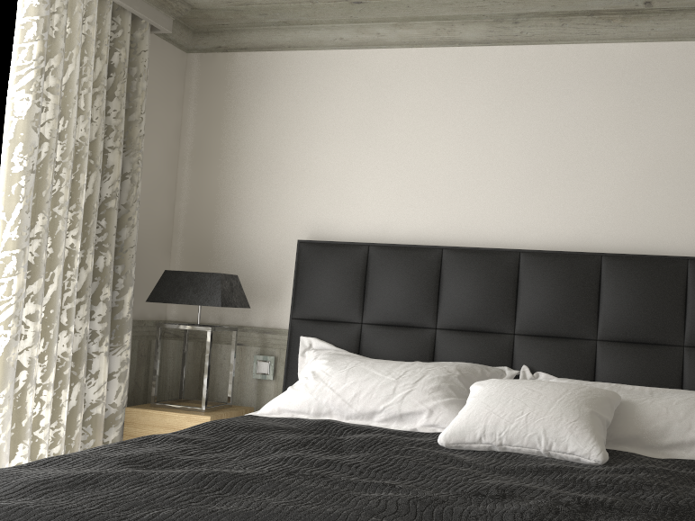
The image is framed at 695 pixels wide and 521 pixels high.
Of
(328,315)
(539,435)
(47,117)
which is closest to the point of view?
(539,435)

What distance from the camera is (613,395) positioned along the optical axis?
3.03 metres

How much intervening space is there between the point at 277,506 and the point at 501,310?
2107mm

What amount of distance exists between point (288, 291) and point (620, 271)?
178 cm

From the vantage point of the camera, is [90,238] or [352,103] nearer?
[90,238]

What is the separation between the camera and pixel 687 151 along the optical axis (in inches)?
144

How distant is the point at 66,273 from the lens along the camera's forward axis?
3742mm

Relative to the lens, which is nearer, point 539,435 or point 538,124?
point 539,435

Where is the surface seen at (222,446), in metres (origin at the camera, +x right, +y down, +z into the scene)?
(-0.43, 0.65, 2.81)

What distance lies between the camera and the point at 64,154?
368 cm

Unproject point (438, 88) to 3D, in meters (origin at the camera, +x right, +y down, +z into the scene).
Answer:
(0.49, -0.91, 4.15)

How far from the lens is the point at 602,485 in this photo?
2298 mm

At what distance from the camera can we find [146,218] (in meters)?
4.44

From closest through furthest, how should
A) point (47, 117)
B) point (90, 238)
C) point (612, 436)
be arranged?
point (612, 436)
point (47, 117)
point (90, 238)

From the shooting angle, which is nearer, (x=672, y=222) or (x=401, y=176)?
(x=672, y=222)

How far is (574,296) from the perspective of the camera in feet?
12.0

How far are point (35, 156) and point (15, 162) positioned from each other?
0.08m

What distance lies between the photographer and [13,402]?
354 cm

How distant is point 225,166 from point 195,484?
8.82ft

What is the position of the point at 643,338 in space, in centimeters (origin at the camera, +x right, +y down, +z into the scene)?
(138, 37, 354)

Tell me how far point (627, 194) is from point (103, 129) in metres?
2.53

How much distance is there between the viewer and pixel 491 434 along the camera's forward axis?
2.87 metres

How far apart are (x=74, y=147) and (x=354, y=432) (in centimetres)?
181
